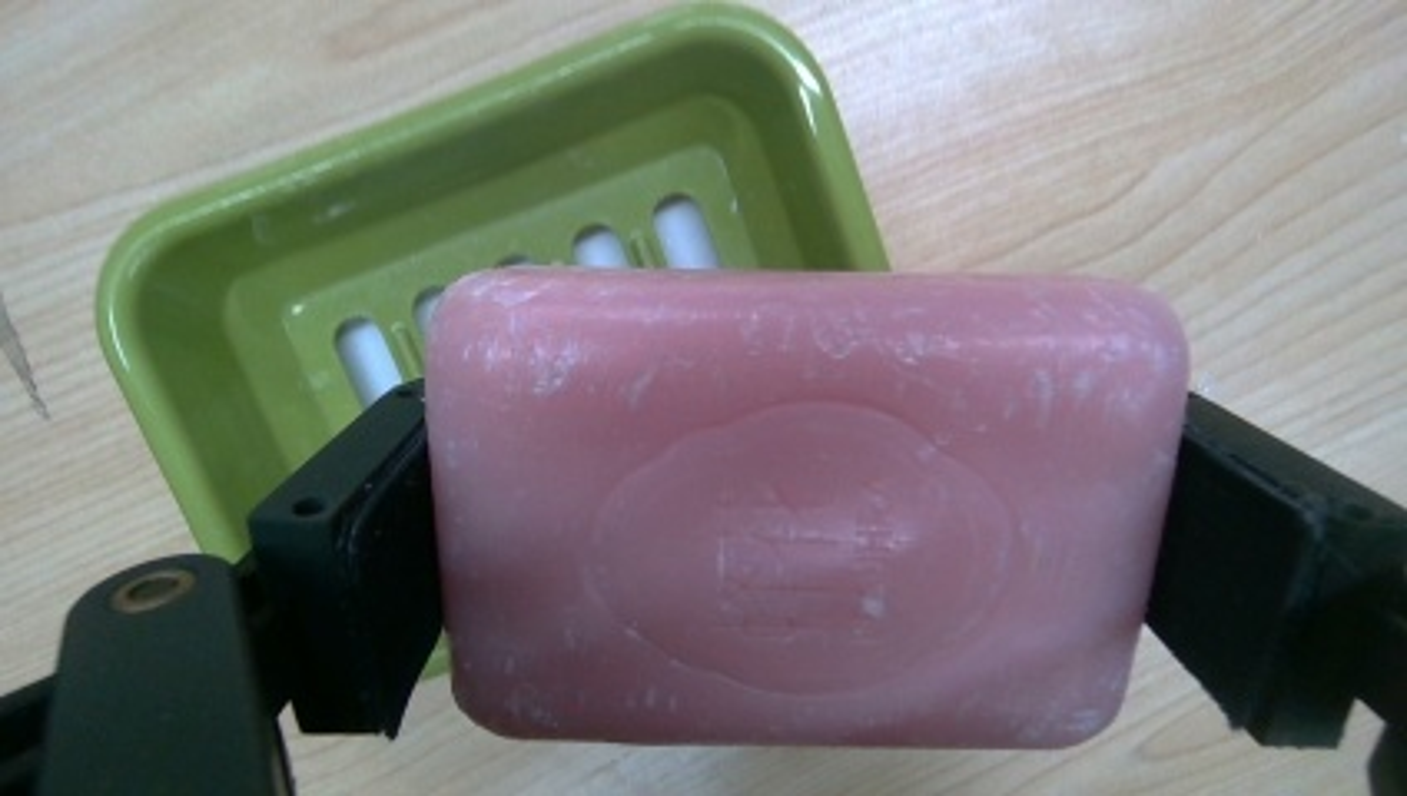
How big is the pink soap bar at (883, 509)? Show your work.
Real size ≈ 7.6 cm
Edge pixels: (437, 503), (1164, 513)
Size in pixels = √((1164 − 437)² + (513 − 503)²) = 727 px
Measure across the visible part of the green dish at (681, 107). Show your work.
Real size ≈ 12.7 cm
Edge pixels: (134, 411), (827, 99)
Size in pixels = √((827 − 134)² + (411 − 99)²) = 760 px
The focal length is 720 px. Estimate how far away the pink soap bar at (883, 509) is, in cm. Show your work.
Depth = focal length × real size ÷ size in pixels = 720 × 7.6 ÷ 727 = 7.5 cm
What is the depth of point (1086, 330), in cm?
6.8
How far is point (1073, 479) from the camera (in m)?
0.071
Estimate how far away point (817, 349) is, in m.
0.067
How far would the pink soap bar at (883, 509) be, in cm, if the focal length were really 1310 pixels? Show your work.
Depth = focal length × real size ÷ size in pixels = 1310 × 7.6 ÷ 727 = 13.7 cm
